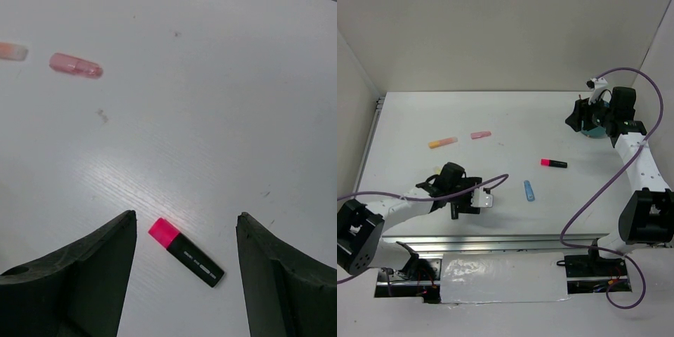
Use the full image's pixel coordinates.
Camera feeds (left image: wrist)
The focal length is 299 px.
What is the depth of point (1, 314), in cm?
5.2
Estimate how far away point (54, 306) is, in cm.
6.6
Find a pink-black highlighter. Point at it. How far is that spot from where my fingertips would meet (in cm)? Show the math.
Where the fingertips would meet: pixel (185, 218), depth ≈ 14.9 cm
Pink-black highlighter: pixel (184, 262), depth ≈ 36.0 cm
Forward = object depth − fingertip depth = 36.0 − 14.9 = 21.1 cm
Right of the fingertips ≈ -0.9 cm
Down from the fingertips ≈ 8.0 cm
Straight-line distance = √(forward² + right² + down²) = √(21.1² + (-0.9)² + 8.0²) = 22.6 cm
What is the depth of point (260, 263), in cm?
9.3
